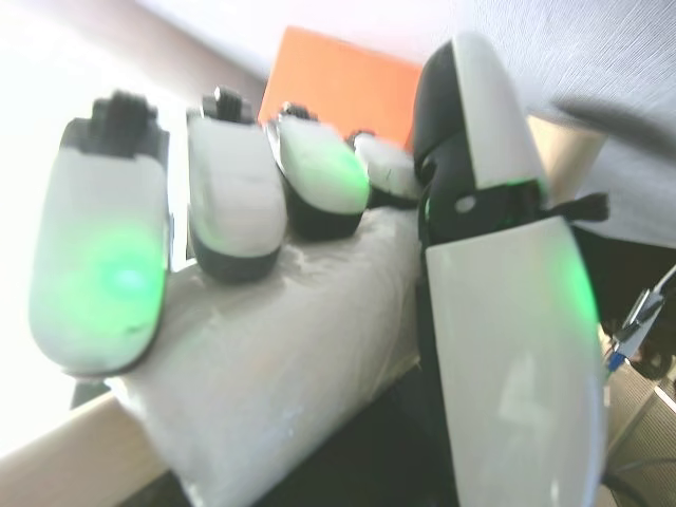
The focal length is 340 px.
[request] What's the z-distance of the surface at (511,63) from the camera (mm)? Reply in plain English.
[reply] 131 millimeters or so.
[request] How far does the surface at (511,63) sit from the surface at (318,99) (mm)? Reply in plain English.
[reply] Looks like 116 millimeters.
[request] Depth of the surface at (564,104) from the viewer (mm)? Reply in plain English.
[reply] Maybe 147 millimeters.
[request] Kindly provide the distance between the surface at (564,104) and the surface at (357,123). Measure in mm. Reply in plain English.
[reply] Approximately 107 millimeters.
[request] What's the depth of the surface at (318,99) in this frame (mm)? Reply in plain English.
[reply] About 209 millimeters from the camera.
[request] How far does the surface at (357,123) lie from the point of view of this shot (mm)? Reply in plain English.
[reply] Estimated at 202 millimeters.
